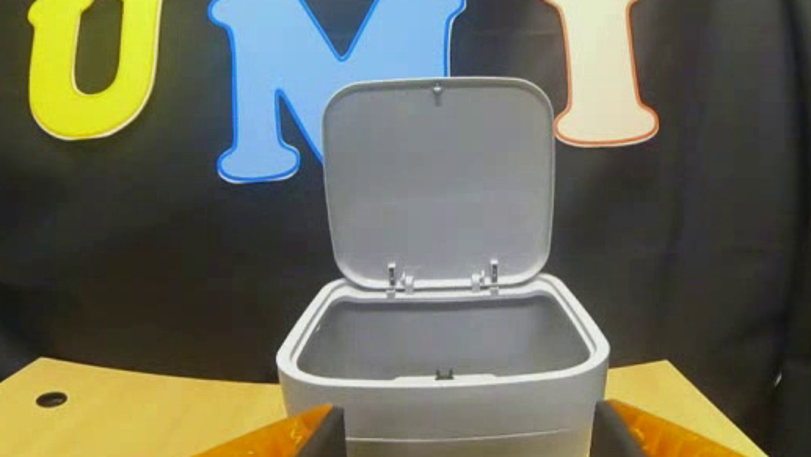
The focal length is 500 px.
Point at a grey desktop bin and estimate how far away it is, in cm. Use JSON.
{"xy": [444, 344], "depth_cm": 42.9}
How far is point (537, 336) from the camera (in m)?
0.427
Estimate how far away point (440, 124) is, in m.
0.391
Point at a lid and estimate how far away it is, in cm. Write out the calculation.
Location: (438, 145)
Edges: (325, 182), (552, 182)
Apparent span = 552 - 325 = 227 px
True span ~ 18.9 cm
Depth = focal length * true span / apparent span = 500 * 18.9 / 227 = 41.6 cm
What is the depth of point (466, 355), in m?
0.434
